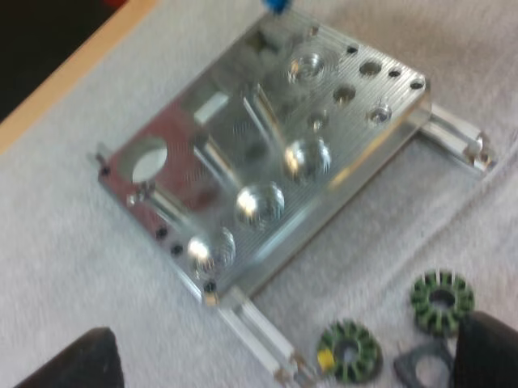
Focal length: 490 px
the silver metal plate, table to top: 0.099 metres.
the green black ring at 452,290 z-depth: 0.328 metres.
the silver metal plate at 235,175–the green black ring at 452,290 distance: 0.185 metres.
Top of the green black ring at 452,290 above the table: 0.039 metres.
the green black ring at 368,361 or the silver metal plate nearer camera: The green black ring.
